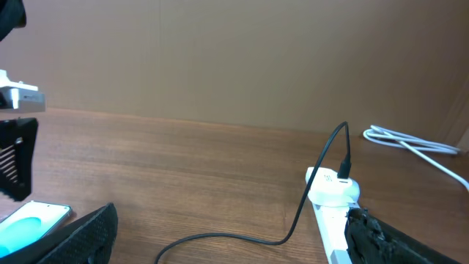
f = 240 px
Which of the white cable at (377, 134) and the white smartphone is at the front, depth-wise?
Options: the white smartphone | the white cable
the white smartphone
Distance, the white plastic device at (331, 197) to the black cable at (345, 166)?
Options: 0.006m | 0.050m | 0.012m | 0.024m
0.050m
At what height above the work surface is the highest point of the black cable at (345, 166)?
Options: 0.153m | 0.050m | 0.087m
0.087m
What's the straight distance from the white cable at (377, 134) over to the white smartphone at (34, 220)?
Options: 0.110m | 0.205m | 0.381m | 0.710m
0.710m
